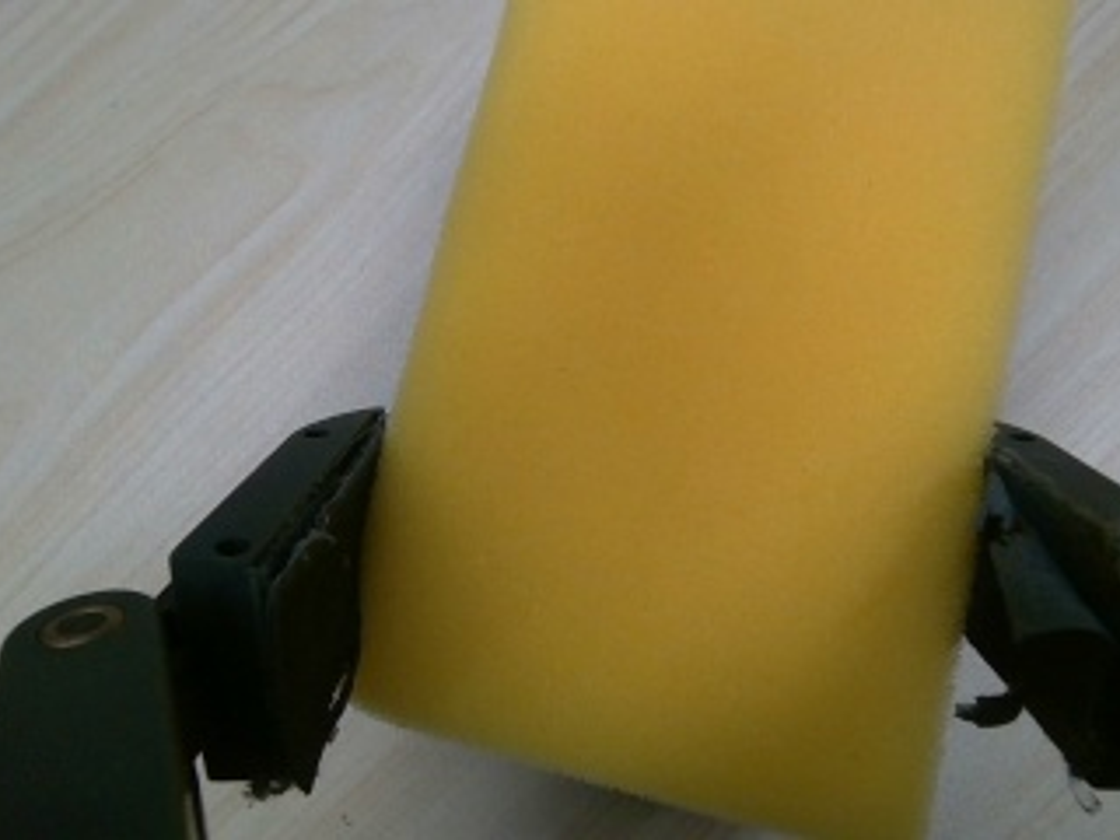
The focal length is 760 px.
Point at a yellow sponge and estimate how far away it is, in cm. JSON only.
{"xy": [677, 498], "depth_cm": 8.1}
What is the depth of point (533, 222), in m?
0.087
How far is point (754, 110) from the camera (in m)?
0.084
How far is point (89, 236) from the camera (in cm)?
15.8
